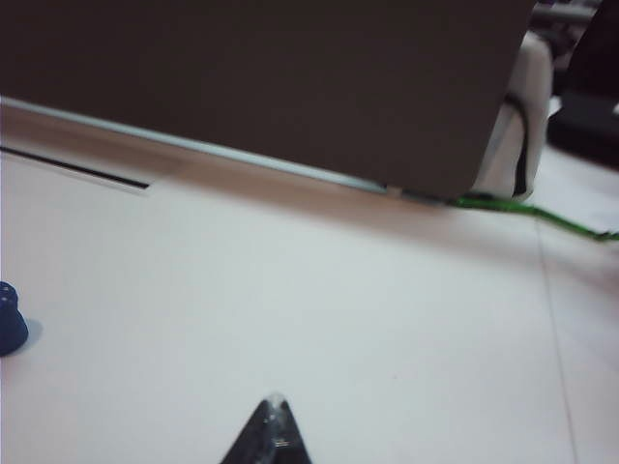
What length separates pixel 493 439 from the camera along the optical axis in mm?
343

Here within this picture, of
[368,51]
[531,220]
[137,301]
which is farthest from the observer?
[531,220]

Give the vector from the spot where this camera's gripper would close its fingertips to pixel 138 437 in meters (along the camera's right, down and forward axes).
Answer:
(-0.118, 0.112, 0.223)

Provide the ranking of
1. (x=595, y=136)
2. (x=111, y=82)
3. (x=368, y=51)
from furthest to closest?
(x=595, y=136) > (x=111, y=82) > (x=368, y=51)

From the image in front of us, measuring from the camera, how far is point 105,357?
14.65 inches

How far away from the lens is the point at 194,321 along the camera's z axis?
41.3 centimetres

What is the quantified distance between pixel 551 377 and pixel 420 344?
0.12 metres

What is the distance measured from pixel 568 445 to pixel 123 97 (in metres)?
0.70

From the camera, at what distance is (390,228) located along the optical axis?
569 mm

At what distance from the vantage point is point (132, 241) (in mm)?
503

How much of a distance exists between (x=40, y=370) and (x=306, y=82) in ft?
1.41

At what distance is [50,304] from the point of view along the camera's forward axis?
0.41 meters

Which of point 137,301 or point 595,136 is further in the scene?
point 595,136

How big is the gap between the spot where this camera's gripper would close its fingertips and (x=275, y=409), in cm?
26.8

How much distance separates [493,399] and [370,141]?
35.0 centimetres

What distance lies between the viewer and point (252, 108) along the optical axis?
0.62m

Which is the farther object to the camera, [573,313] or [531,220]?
[531,220]

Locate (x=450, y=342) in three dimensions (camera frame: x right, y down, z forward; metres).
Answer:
(0.129, 0.107, 0.420)

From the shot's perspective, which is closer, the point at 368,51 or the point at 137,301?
the point at 137,301

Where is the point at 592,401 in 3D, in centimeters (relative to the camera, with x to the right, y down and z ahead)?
(23.9, 14.8, 38.0)

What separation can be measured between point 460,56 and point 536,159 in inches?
8.53

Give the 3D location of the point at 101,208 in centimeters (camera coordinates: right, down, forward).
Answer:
(-26.6, -2.8, 55.0)

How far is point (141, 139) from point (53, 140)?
0.13 meters

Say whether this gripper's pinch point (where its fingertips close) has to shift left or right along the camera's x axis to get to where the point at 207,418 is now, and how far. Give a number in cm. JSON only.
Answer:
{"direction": "left", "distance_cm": 7.3}

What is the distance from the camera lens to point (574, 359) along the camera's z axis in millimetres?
417

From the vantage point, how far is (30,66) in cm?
69.9

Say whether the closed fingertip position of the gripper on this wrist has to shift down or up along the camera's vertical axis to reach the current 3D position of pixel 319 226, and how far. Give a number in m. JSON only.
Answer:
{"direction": "up", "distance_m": 0.042}
